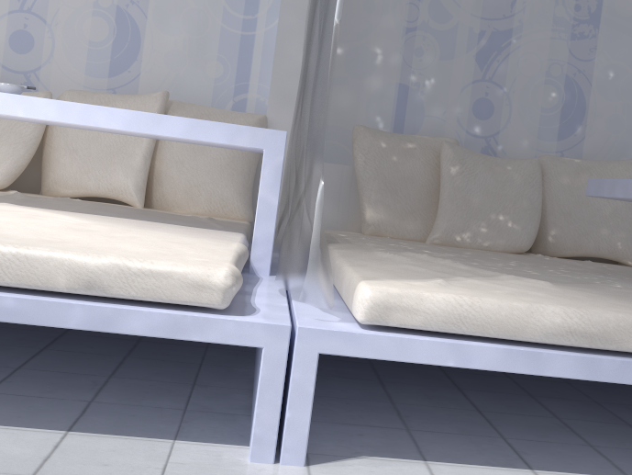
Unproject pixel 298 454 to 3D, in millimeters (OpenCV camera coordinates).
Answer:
(-36, 461, 1764)

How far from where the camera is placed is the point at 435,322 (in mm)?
1772

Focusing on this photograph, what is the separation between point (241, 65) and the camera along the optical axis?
3885 millimetres

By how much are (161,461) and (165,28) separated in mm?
2612

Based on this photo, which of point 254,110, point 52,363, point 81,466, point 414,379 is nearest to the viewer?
point 81,466

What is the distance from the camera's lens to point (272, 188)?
99.3 inches

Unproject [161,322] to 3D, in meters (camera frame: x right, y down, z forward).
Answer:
(-0.32, 0.17, 1.73)

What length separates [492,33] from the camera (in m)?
3.94

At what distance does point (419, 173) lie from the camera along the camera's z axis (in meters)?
3.69

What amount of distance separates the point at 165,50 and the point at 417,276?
2.26 metres

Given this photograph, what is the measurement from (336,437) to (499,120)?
2.42m

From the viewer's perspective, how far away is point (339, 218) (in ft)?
12.4

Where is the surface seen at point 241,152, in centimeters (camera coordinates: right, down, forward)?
(-33, -38, 361)

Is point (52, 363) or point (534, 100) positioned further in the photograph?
point (534, 100)

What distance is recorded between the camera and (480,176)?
143 inches

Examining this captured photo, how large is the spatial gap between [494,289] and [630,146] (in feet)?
8.08

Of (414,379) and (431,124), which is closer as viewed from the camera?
(414,379)

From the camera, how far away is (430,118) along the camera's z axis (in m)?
3.96

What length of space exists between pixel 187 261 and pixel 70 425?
458 mm

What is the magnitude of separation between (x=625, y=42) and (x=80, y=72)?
2.67 m

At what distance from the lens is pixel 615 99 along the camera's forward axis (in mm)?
4005

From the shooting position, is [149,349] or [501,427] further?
[149,349]

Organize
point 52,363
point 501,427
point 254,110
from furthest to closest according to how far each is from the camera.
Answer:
point 254,110 → point 52,363 → point 501,427
